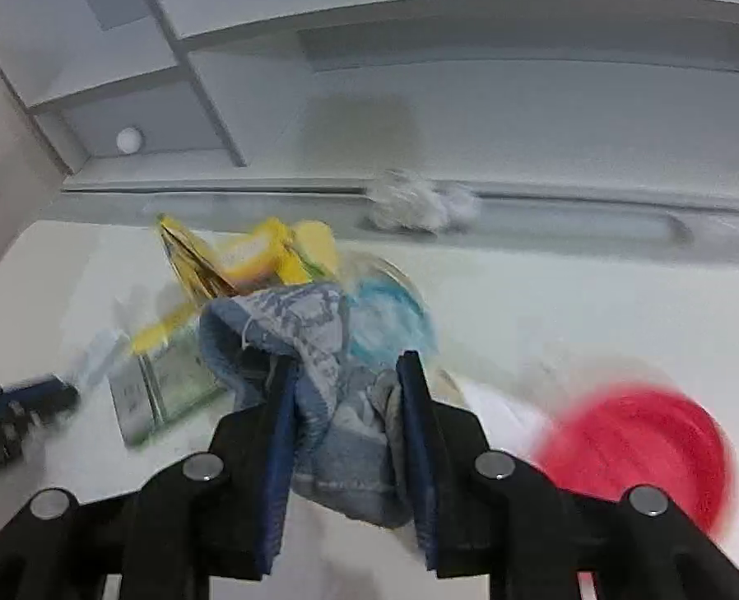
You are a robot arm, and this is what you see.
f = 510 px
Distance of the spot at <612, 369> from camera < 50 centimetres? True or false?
true

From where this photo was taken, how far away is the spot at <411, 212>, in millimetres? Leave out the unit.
296

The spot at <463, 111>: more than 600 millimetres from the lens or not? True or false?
false

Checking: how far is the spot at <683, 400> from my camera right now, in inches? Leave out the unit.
7.3

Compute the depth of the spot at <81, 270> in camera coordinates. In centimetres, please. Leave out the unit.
39.6

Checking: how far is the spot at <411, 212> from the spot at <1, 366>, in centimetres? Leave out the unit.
36.4

